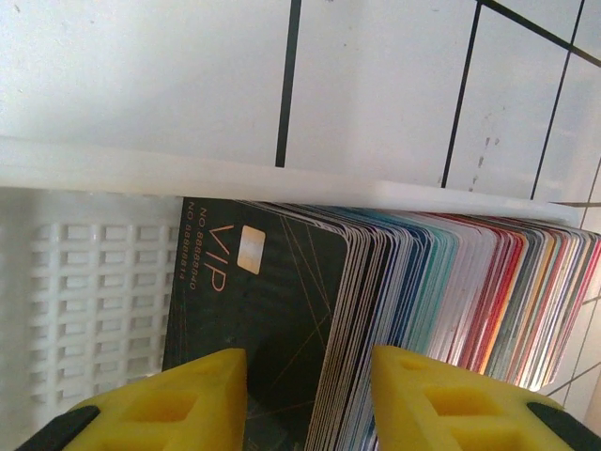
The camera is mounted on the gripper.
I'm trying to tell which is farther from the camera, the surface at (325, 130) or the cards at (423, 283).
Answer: the surface at (325, 130)
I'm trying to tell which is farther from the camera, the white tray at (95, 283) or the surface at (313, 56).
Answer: the surface at (313, 56)
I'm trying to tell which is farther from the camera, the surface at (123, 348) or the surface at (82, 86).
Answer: the surface at (123, 348)
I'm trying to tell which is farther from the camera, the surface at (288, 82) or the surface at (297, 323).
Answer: the surface at (288, 82)
